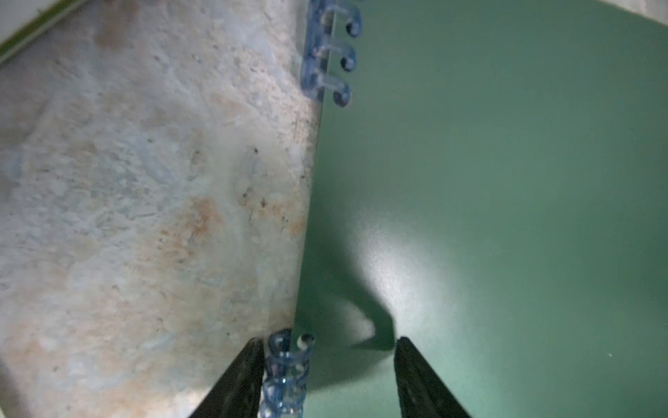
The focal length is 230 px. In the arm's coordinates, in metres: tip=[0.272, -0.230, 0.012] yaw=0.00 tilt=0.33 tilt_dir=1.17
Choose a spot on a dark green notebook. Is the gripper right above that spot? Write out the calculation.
Dark green notebook: at (488, 232)
Spot straight below the gripper: (328, 340)
Offset right in the image ≈ 0.068 m
Offset up in the image ≈ 0.041 m
Image right, in the arm's axes = (cos(yaw), sin(yaw)) = (cos(0.00), sin(0.00)) = (1.000, 0.000)
Image up, in the arm's axes = (-sin(yaw), cos(yaw)) = (0.000, 1.000)
Move = offset right · image right + offset up · image up = 0.068 · (1.000, 0.000) + 0.041 · (0.000, 1.000) = (0.068, 0.041) m
Target = tip + move = (0.272, -0.230) + (0.068, 0.041) = (0.340, -0.189) m
Length of the move = √(0.068² + 0.041²) = 0.079 m
Lined up (within 0.02 m)? 0.079 ≥ 0.02, so no
